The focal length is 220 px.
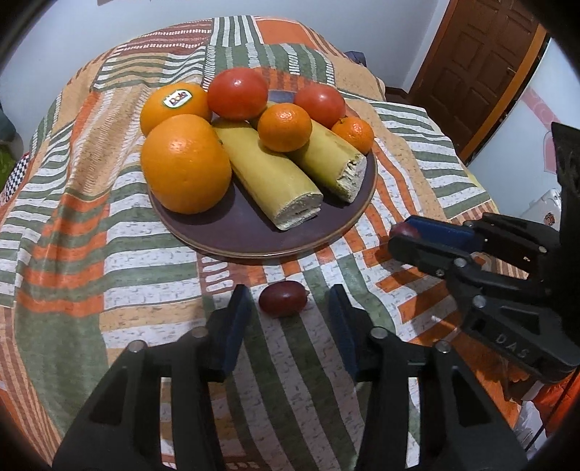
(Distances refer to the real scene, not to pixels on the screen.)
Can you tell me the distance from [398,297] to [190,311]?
0.130 metres

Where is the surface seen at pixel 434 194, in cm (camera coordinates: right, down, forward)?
(14.7, -4.0, 19.2)

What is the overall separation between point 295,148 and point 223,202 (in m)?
0.064

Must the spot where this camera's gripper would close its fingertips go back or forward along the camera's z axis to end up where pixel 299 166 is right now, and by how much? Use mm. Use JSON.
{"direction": "forward", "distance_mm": 26}

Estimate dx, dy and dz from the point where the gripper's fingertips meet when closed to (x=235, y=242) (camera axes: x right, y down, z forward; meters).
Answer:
(-0.034, -0.029, 0.007)

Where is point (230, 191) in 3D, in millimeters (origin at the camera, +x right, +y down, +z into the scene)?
(-45, -32, 161)

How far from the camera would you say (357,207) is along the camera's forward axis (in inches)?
6.04

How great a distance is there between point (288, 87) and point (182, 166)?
9.48 inches

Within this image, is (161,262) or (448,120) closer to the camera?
(161,262)

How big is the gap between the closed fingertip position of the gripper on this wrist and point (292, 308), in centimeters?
1.4

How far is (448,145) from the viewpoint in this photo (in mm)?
247

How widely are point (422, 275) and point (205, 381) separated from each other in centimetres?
15.0

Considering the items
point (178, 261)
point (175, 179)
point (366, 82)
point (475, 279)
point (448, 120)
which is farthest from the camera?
point (448, 120)

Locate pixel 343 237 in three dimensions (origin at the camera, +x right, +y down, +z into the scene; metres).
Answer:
(0.037, 0.002, 0.153)

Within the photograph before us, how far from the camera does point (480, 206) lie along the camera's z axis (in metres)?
0.203

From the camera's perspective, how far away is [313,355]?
0.109 meters

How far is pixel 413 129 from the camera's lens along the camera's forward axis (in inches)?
9.61

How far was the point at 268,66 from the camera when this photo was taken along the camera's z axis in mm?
253

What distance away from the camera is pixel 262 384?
0.099m

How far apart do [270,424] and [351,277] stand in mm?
103

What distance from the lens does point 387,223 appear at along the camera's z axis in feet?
0.528

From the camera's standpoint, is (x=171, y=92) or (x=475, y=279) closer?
(x=475, y=279)

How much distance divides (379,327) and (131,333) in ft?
0.448

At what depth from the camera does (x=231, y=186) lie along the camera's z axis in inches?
6.42

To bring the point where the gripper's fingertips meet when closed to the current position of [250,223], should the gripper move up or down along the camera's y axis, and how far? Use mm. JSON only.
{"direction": "up", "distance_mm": 42}

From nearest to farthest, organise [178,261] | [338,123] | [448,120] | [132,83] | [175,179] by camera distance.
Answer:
[175,179] < [178,261] < [338,123] < [132,83] < [448,120]

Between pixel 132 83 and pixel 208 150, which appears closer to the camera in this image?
pixel 208 150
